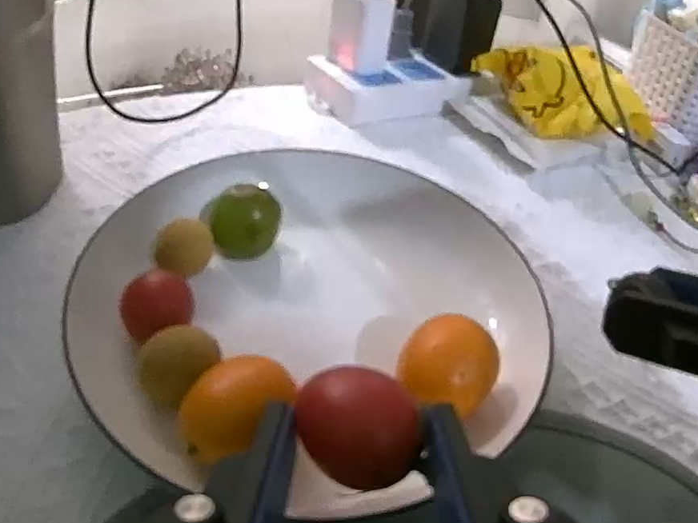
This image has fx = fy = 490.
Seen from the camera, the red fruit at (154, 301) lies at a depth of 15.6 centimeters.
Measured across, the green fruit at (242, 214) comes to 3.0 centimeters.
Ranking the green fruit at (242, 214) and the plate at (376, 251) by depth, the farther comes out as the plate.
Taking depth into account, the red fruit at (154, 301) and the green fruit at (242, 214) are 5.7 centimeters apart.
